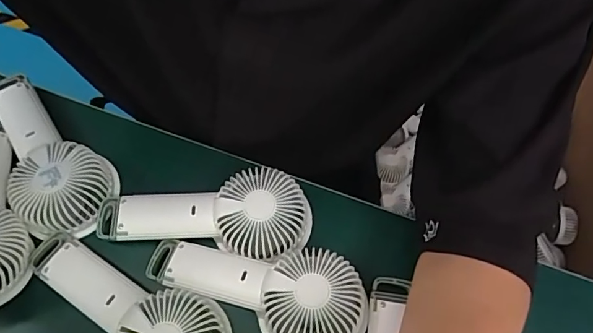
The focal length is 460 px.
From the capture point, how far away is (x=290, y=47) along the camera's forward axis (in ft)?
0.98

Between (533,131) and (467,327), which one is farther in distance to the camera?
(533,131)

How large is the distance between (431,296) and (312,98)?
159 mm

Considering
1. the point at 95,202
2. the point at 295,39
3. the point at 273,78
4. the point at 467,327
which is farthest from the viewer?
the point at 95,202

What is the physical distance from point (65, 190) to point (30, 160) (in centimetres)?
5.0

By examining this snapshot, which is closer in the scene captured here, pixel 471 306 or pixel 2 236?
pixel 471 306

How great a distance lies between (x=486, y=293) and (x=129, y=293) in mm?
265

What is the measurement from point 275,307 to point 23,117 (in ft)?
0.98

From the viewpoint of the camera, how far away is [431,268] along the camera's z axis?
0.33m

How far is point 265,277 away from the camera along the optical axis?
0.37 meters

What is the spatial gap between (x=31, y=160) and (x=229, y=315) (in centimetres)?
22.5

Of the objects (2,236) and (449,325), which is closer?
(449,325)

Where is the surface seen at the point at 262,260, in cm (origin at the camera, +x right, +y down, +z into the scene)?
(-2.9, 8.0, 39.1)

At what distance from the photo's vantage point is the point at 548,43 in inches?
10.50

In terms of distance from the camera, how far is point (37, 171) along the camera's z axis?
0.40 m

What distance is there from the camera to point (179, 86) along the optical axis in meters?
0.35

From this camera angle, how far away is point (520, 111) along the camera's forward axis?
0.29m

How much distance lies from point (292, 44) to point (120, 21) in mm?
110

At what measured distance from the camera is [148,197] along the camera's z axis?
40.7cm

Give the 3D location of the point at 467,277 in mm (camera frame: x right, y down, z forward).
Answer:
(107, 69, 287)

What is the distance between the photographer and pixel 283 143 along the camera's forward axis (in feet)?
1.38

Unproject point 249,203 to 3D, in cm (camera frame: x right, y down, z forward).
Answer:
(-4.1, 3.2, 39.3)

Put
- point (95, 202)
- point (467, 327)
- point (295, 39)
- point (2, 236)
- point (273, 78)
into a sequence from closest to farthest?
point (467, 327) < point (295, 39) < point (273, 78) < point (2, 236) < point (95, 202)
